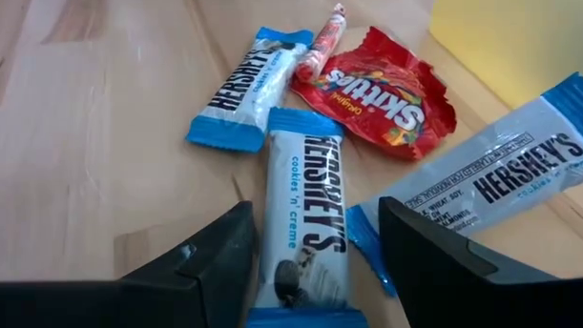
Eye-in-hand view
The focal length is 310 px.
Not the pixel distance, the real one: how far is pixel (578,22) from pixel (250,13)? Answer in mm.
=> 172 mm or so.
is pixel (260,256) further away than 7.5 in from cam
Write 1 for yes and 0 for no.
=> 0
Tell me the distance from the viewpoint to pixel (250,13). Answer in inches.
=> Roughly 8.1 in from the viewpoint.
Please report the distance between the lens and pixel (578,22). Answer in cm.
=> Maybe 12.8 cm.
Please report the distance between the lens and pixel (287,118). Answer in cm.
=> Roughly 13.1 cm from the viewpoint.
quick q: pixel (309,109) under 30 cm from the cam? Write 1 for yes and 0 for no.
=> 1
